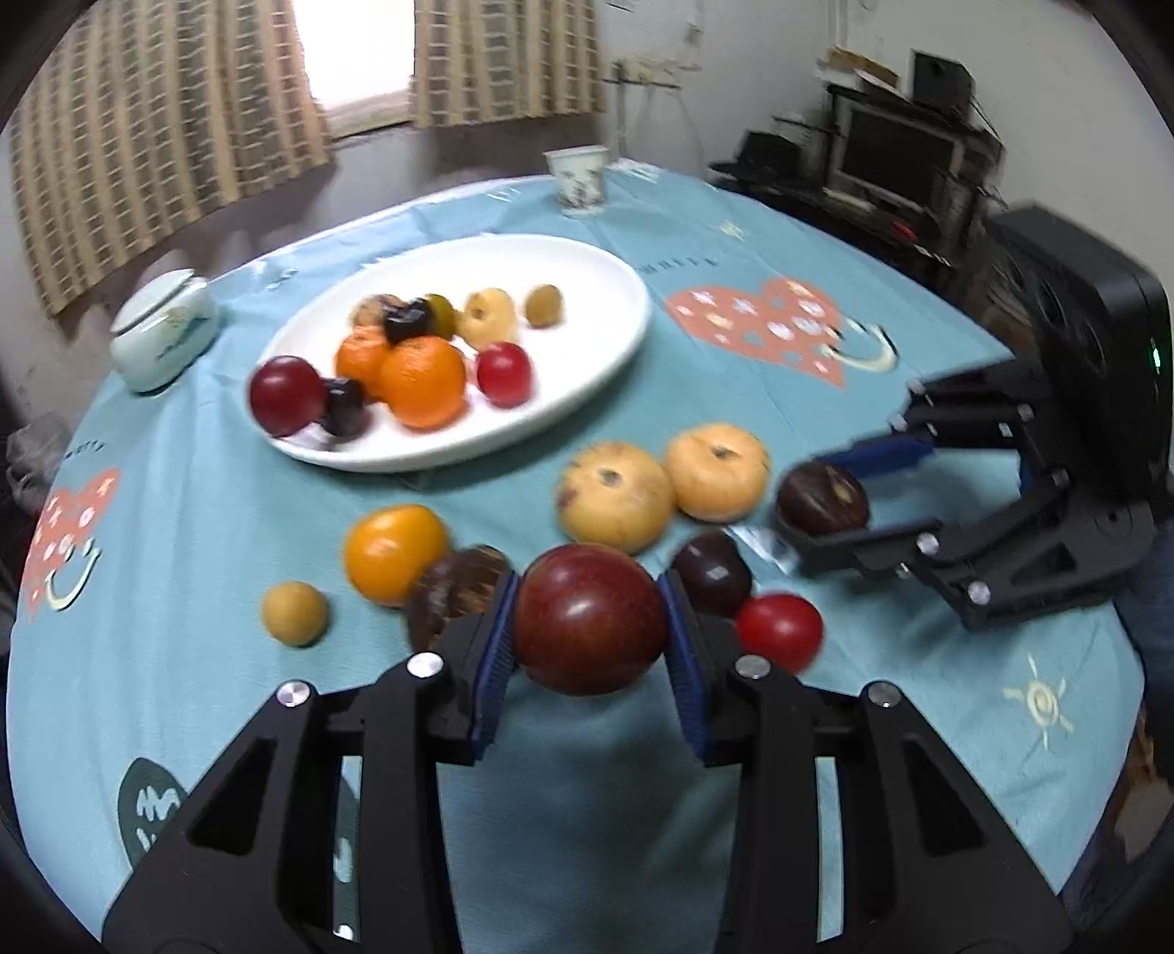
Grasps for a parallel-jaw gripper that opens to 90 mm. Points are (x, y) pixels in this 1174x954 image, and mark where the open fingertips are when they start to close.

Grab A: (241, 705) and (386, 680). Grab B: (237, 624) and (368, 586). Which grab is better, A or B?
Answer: B

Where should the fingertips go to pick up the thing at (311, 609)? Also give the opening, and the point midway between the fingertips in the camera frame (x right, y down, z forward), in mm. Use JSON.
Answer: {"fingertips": [[266, 665], [334, 571]], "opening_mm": 51, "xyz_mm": [-114, 61, 145]}

